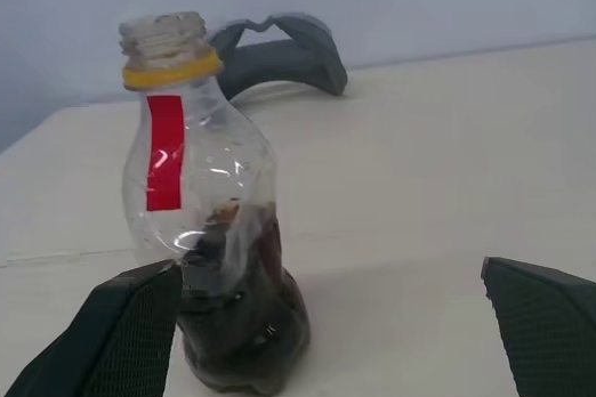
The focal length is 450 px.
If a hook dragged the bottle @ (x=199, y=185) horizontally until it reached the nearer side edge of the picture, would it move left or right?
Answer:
left
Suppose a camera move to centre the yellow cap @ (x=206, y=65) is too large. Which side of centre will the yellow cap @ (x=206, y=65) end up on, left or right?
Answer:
right
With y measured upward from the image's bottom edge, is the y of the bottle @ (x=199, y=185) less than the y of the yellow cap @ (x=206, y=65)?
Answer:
yes
